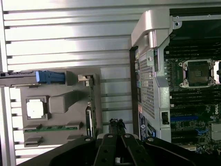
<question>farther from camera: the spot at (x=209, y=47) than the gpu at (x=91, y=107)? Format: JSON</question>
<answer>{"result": true}</answer>
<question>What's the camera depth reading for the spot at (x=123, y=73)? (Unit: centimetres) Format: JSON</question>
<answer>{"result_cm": 37.6}</answer>
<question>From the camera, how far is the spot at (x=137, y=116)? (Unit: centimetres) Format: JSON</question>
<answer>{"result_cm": 36.4}</answer>
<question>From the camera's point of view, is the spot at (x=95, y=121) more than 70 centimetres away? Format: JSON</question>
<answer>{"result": false}</answer>
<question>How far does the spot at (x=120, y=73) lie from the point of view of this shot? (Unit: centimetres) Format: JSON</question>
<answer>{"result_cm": 37.5}</answer>
